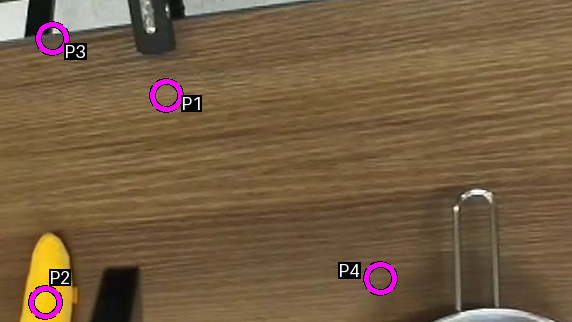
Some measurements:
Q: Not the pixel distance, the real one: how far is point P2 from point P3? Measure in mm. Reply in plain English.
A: My estimate is 137 millimeters.
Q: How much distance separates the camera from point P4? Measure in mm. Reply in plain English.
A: Roughly 461 millimeters.
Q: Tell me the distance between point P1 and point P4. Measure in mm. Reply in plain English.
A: Just about 159 millimeters.
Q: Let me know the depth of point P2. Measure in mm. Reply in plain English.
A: I'd say 406 millimeters.
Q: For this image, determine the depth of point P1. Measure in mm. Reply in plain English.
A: I'd estimate 422 millimeters.
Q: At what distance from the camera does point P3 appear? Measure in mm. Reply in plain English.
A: I'd estimate 410 millimeters.
